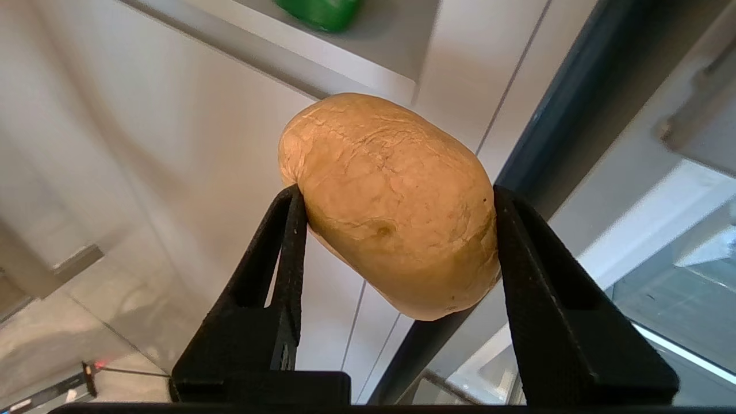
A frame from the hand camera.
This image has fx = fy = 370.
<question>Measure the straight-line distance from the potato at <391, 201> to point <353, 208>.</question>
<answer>1 centimetre</answer>
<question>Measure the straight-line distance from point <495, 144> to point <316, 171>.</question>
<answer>16 centimetres</answer>
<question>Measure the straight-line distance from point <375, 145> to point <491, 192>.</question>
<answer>4 centimetres</answer>
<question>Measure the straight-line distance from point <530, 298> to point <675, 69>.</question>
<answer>13 centimetres</answer>
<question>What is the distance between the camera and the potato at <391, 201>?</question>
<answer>10 centimetres</answer>
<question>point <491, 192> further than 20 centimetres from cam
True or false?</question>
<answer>False</answer>
